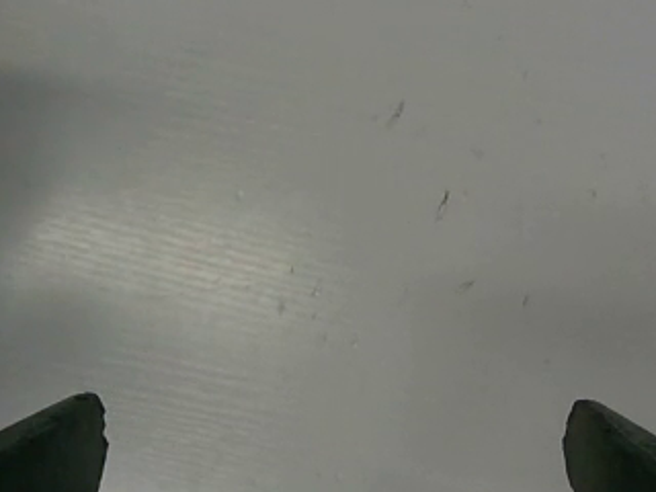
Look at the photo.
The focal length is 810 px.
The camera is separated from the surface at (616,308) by 10.2 inches.
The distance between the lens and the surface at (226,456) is 10.8 inches.
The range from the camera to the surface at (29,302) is 11.7 inches.
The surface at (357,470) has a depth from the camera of 10.4 inches.
